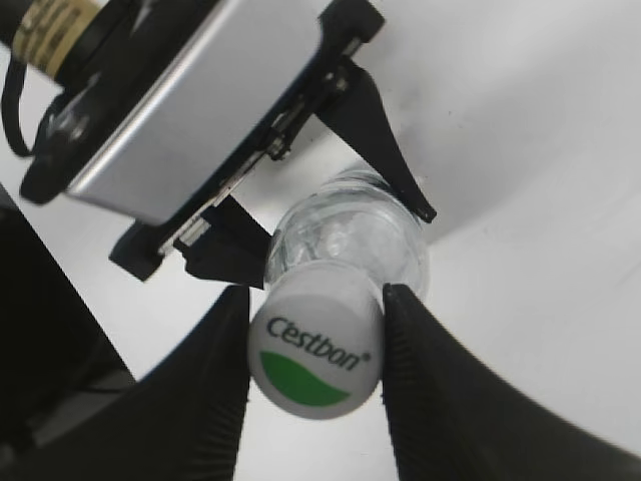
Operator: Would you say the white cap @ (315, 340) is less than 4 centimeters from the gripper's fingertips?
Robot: yes
